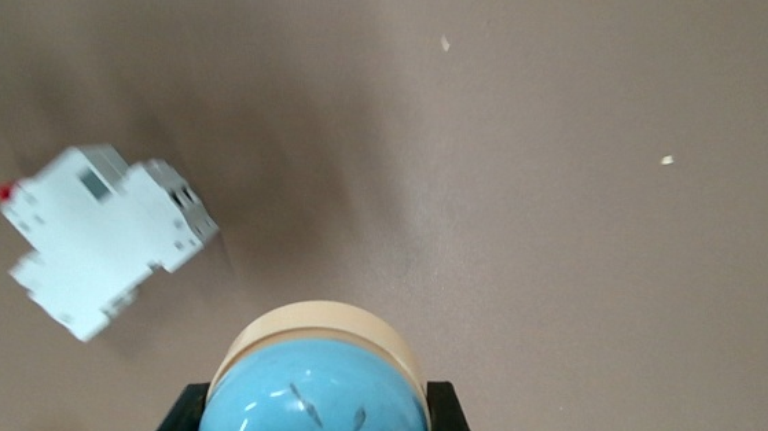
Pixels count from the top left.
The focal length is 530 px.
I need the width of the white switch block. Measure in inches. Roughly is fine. Approximately 3 inches
